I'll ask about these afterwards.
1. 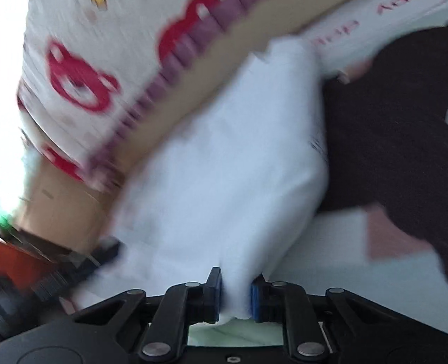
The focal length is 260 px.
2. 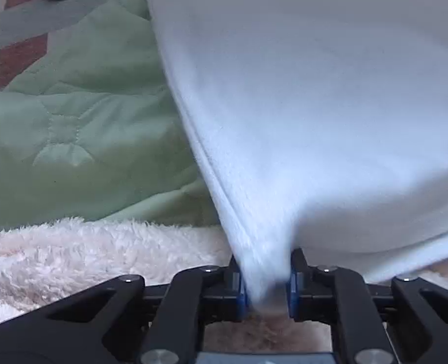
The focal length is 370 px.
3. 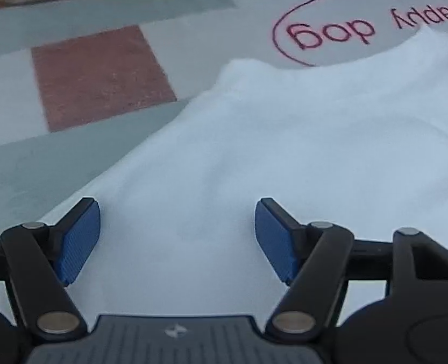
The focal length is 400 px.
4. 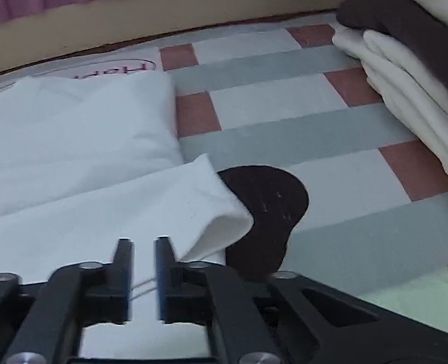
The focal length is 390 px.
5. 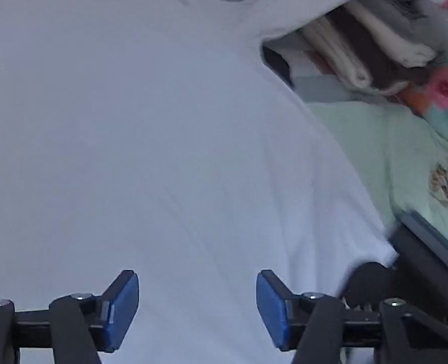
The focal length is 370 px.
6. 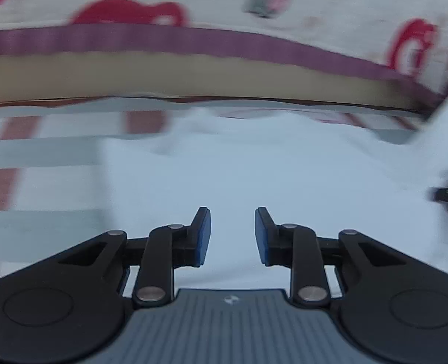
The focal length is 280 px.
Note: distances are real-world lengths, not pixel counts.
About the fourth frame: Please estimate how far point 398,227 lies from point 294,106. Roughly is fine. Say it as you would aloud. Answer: Seven inches.
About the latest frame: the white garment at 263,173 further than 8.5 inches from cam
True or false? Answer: True.
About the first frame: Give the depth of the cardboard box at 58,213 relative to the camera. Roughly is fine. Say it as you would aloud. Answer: Thirty-four inches.
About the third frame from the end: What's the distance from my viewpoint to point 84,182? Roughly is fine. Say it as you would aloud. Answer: Thirteen inches.
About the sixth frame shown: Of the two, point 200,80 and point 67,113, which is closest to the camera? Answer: Point 67,113.
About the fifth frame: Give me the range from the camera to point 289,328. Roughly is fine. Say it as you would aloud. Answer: Four inches.
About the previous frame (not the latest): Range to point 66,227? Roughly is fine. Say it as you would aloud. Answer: Eleven inches.
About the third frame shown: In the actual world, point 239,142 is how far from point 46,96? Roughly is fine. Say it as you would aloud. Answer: Four inches.
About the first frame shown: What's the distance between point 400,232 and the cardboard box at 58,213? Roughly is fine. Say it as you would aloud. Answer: Forty-one inches.
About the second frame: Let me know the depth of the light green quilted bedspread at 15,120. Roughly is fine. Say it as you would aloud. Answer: Ten inches.
